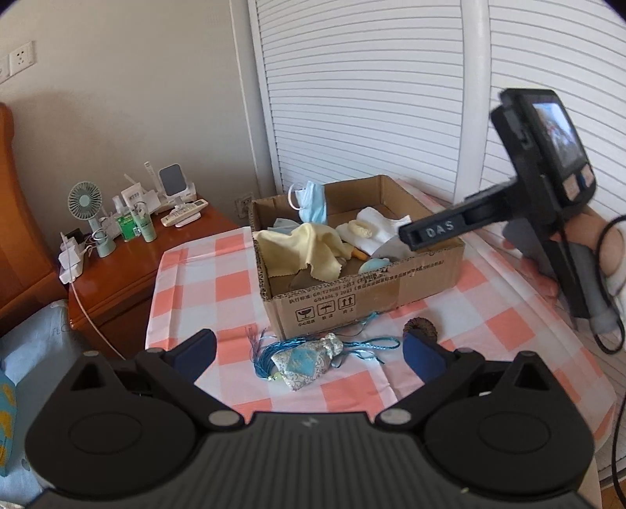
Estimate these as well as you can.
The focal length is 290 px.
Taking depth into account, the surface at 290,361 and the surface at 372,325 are 11.3 cm apart.
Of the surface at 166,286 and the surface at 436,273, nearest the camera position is the surface at 436,273.
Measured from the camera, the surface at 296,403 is 28.4 cm away.
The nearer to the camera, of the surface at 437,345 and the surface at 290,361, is the surface at 437,345.
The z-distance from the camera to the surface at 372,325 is 35.0 cm.
